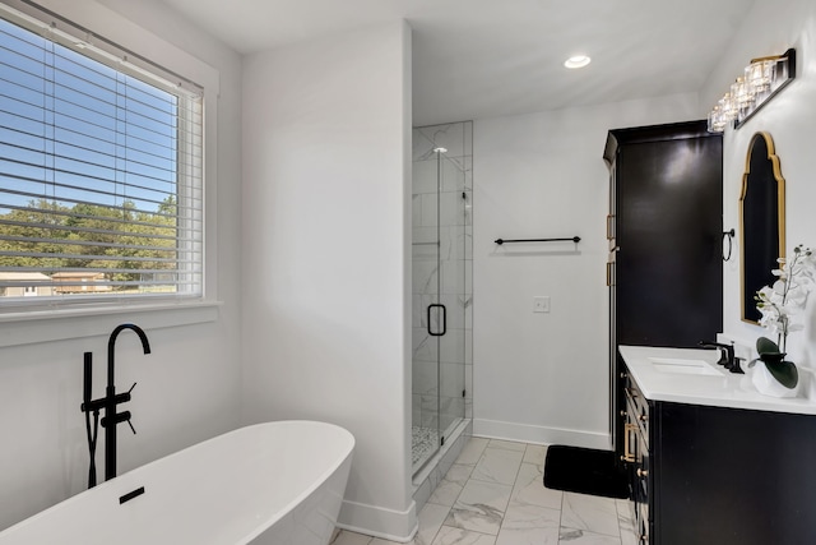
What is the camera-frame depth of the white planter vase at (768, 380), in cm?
151.9
